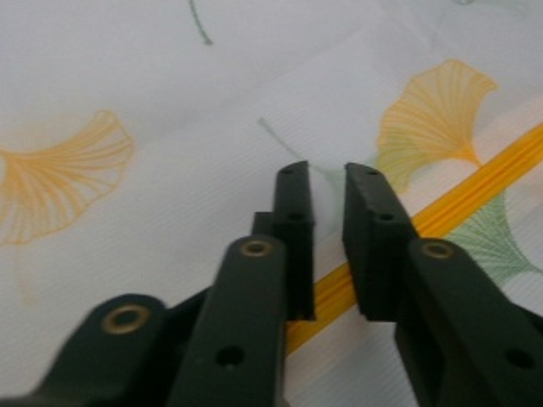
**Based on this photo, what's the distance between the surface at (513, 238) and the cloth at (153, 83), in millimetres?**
The direct distance between the surface at (513, 238) and the cloth at (153, 83) works out to 141 mm.

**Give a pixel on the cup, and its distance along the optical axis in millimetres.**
I can't tell, because I don't see any cup.

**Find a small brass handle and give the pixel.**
This photo doesn't show any small brass handle.

